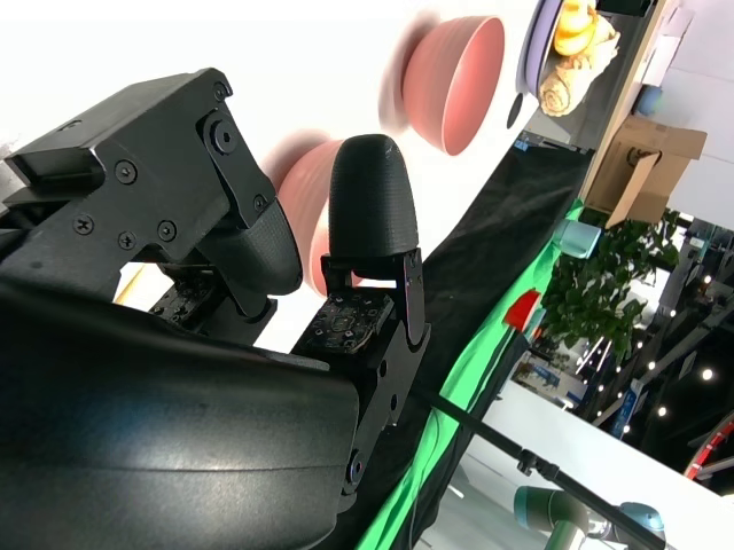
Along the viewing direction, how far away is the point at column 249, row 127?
26.9 cm.

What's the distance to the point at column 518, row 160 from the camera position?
99.5 cm.

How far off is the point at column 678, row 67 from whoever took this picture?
169.1 cm.

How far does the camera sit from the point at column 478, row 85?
42.3 cm.

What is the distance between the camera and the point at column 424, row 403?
95.7 cm.

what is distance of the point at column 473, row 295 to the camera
90.9 cm.

